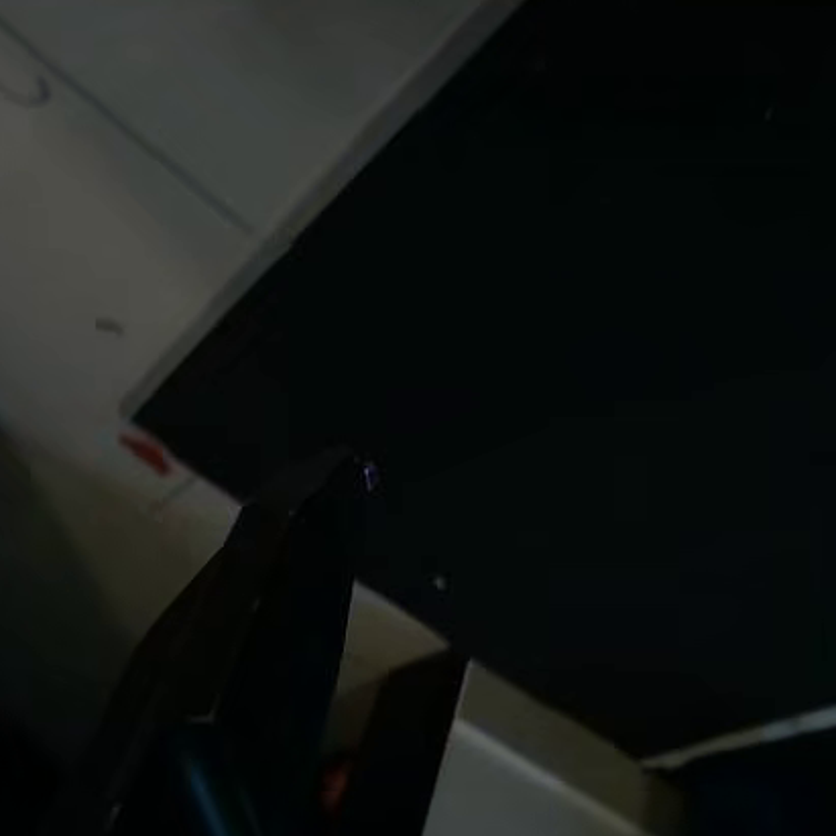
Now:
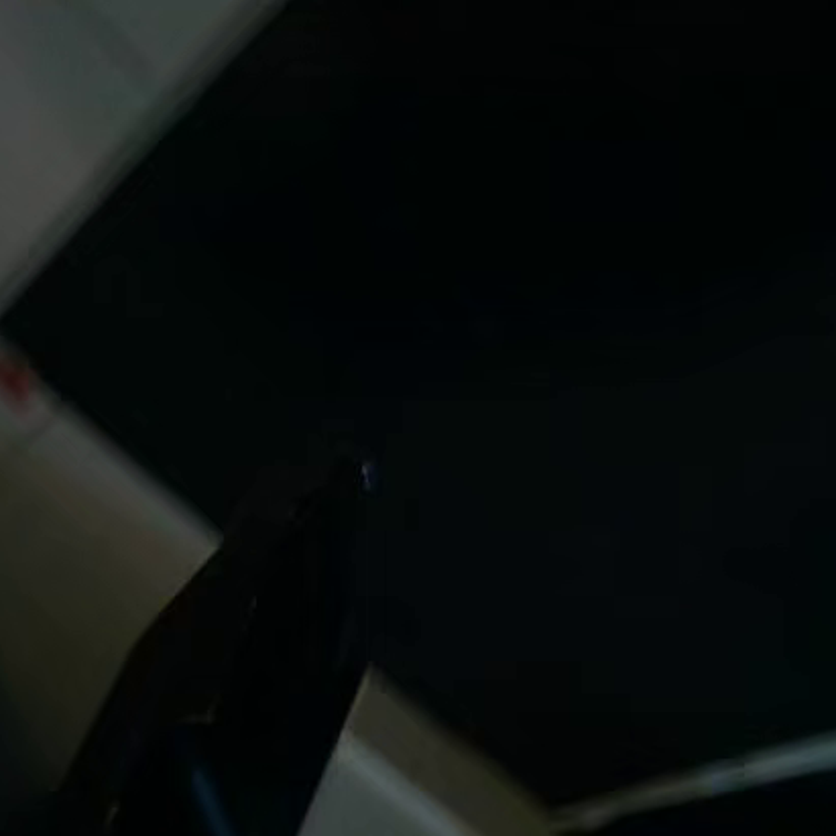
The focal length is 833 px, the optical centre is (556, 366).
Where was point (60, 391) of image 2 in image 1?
[192, 464]
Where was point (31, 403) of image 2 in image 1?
[167, 472]
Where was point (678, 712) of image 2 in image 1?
[742, 683]
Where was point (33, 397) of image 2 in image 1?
[169, 467]
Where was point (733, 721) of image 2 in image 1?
[790, 689]
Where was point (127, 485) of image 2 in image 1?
hidden
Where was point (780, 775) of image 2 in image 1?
[833, 728]
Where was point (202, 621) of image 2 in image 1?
on the gripper
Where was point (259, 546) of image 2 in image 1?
on the gripper
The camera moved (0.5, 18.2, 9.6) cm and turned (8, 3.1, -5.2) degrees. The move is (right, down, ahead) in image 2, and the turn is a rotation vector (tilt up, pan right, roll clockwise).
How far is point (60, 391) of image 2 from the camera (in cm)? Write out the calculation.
Match in image 1: (192, 464)
Lens distortion: small
Without the rotation = (192, 464) rotated by (-8, -3.1, 5.2) degrees = (114, 551)
Parallax in y = 551 - 391 = 160 px
Pixels from centre = 551 - 366 = 185 px
Depth = (focal length * move down - pixels from centre * move ahead) / parallax = (833 * 18.2 - 185 * 9.6) / 160 = (15160.6 - 1776) / 160 = 13384.6 / 160 = 83.7 cm
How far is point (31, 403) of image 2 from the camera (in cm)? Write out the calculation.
Match in image 1: (167, 472)
Lens distortion: small
Without the rotation = (167, 472) rotated by (-8, -3.1, 5.2) degrees = (86, 557)
Parallax in y = 557 - 403 = 154 px
Pixels from centre = 557 - 366 = 191 px
Depth = (focal length * move down - pixels from centre * move ahead) / parallax = (833 * 18.2 - 191 * 9.6) / 154 = (15160.6 - 1833.6) / 154 = 13327 / 154 = 86.5 cm
